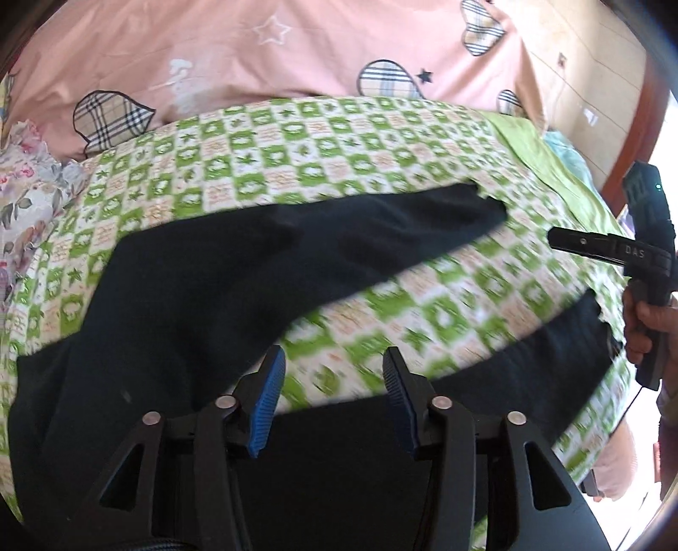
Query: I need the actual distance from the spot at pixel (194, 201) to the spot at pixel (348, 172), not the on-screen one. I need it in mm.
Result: Straight line: 204mm.
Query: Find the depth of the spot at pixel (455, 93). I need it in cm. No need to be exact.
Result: I'd estimate 48cm.
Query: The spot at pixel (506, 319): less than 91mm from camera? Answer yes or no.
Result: No.
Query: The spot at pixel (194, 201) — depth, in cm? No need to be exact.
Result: Estimated at 26cm.
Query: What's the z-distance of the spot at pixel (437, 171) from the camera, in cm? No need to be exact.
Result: It's about 36cm away.
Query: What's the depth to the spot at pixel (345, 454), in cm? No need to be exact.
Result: Approximately 14cm.
